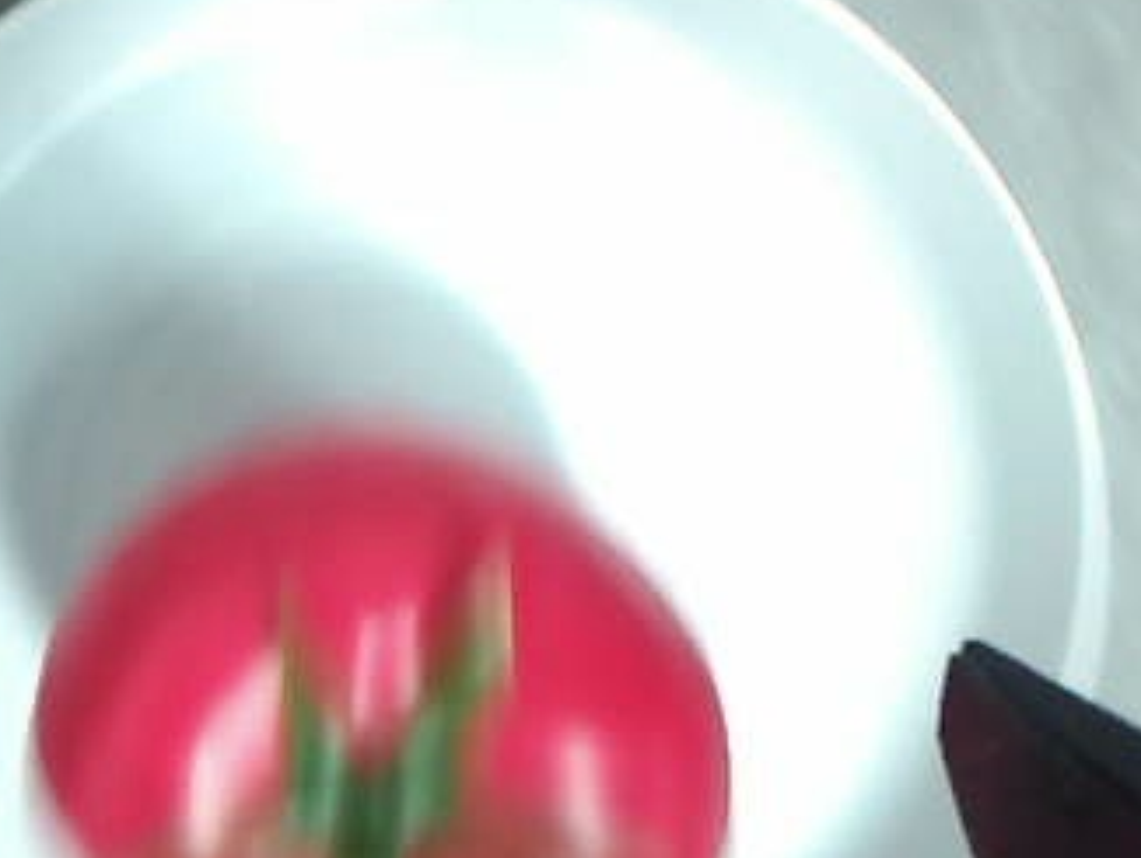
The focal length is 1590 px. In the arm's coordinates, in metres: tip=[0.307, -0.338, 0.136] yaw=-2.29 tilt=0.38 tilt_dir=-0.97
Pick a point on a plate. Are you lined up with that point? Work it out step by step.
Plate: pixel (614, 208)
Where the gripper would land: (332, 603)
Offset right in the image ≈ 0.044 m
Offset up in the image ≈ 0.045 m
Image right, in the arm's axes = (cos(yaw), sin(yaw)) = (cos(-2.29), sin(-2.29)) = (-0.659, -0.752)
Image up, in the arm's axes = (-sin(yaw), cos(yaw)) = (0.752, -0.659)
Move = offset right * image right + offset up * image up = 0.044 * (-0.659, -0.752) + 0.045 * (0.752, -0.659) = (0.005, -0.063) m
Goal = tip + move = (0.307, -0.338) + (0.005, -0.063) = (0.312, -0.401) m
Distance to move = sqrt(0.005^2 + (-0.063)^2) = 0.063 m
Lined up (within 0.02 m)? 0.063 >= 0.02, so no
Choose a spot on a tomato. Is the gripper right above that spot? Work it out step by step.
Tomato: pixel (386, 775)
Where the gripper would land: (332, 603)
Offset right in the image ≈ 0.006 m
Offset up in the image ≈ -0.017 m
Image right, in the arm's axes = (cos(yaw), sin(yaw)) = (cos(-2.29), sin(-2.29)) = (-0.659, -0.752)
Image up, in the arm's axes = (-sin(yaw), cos(yaw)) = (0.752, -0.659)
Move = offset right * image right + offset up * image up = 0.006 * (-0.659, -0.752) + (-0.017) * (0.752, -0.659) = (-0.017, 0.007) m
Goal = tip + move = (0.307, -0.338) + (-0.017, 0.007) = (0.290, -0.331) m
Distance to move = sqrt((-0.017)^2 + 0.007^2) = 0.018 m
Lined up (within 0.02 m)? 0.018 < 0.02, so yes
